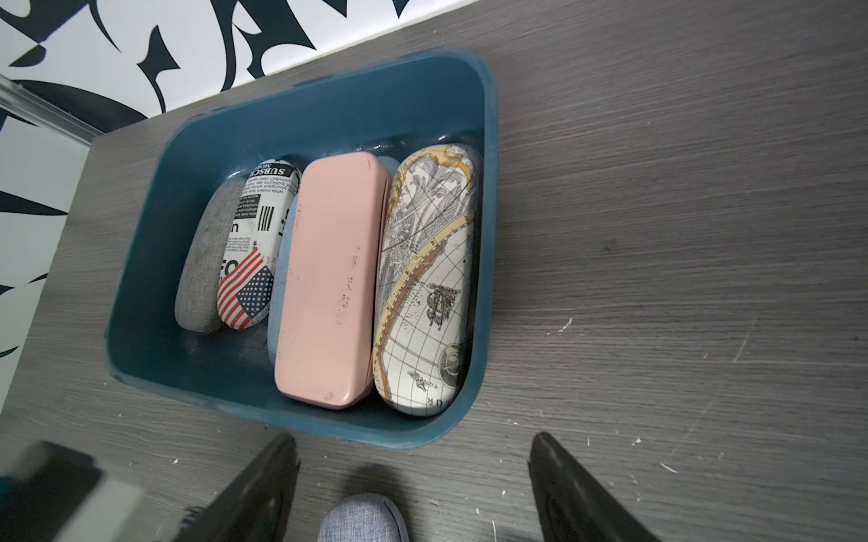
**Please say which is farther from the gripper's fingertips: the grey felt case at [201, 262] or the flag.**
The grey felt case.

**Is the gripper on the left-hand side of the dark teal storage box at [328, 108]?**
No.

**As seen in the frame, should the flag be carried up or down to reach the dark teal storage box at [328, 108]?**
Up.

